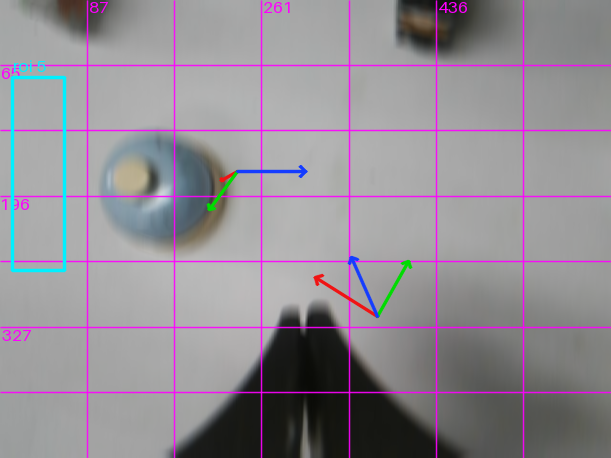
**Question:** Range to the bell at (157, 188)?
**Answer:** 23.6 cm.

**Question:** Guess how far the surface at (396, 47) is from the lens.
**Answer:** 27.0 cm.

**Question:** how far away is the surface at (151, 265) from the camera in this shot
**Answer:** 26.8 cm.

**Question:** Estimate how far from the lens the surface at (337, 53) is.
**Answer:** 27.4 cm.

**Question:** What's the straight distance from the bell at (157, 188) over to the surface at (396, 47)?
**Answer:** 15.5 cm.

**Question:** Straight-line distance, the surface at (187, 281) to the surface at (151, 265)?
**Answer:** 2.4 cm.

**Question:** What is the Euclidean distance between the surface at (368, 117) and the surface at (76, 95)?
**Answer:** 17.9 cm.

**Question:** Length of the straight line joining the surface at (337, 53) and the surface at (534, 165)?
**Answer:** 12.5 cm.

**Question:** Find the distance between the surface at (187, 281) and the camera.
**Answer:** 26.4 cm.

